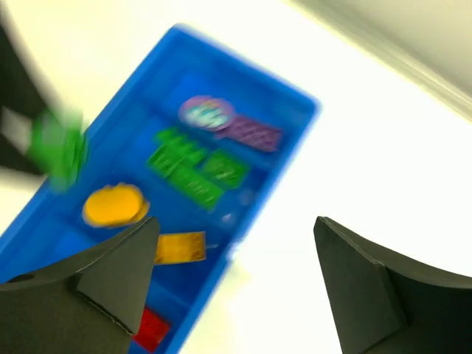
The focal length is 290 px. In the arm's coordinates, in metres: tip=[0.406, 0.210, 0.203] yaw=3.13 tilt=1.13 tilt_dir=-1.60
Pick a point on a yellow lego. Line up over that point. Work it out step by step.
Yellow lego: at (186, 247)
Spot straight below the gripper: (232, 241)
Gap right in the image ≈ -0.052 m
Gap up in the image ≈ -0.002 m
Image right, in the arm's axes = (cos(yaw), sin(yaw)) = (cos(3.13), sin(3.13)) = (-1.000, 0.012)
Image up, in the arm's axes = (-sin(yaw), cos(yaw)) = (-0.012, -1.000)
Move = gap right × image right + gap up × image up = -0.052 × (-1.000, 0.012) + (-0.002) × (-0.012, -1.000) = (0.052, 0.001) m
New position = tip + move = (0.406, 0.210) + (0.052, 0.001) = (0.458, 0.211) m
Distance to move = √(0.052² + 0.001²) = 0.052 m
Lined up to begin with (within 0.02 m)? 0.052 ≥ 0.02, so no
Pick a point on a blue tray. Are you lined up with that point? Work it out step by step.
Blue tray: at (184, 68)
Spot straight below the gripper: (232, 241)
Gap right in the image ≈ -0.065 m
Gap up in the image ≈ 0.233 m
Image right, in the arm's axes = (cos(yaw), sin(yaw)) = (cos(3.13), sin(3.13)) = (-1.000, 0.012)
Image up, in the arm's axes = (-sin(yaw), cos(yaw)) = (-0.012, -1.000)
Move = gap right × image right + gap up × image up = -0.065 × (-1.000, 0.012) + 0.233 × (-0.012, -1.000) = (0.062, -0.234) m
New position = tip + move = (0.406, 0.210) + (0.062, -0.234) = (0.468, -0.024) m
Distance to move = √(0.062² + (-0.234)²) = 0.242 m
Lined up (within 0.02 m)? 0.242 ≥ 0.02, so no
